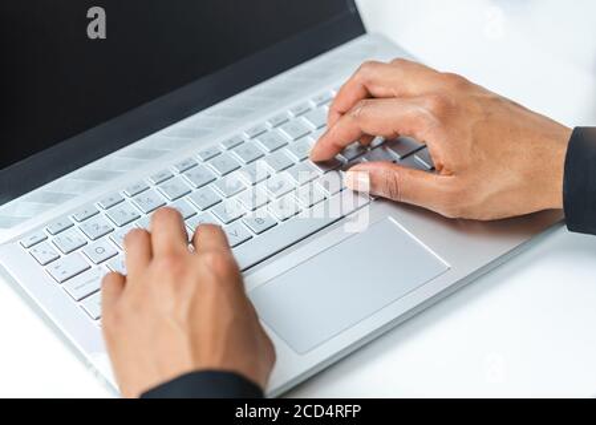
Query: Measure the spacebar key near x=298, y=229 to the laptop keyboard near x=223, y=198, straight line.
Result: ~5.1 centimetres
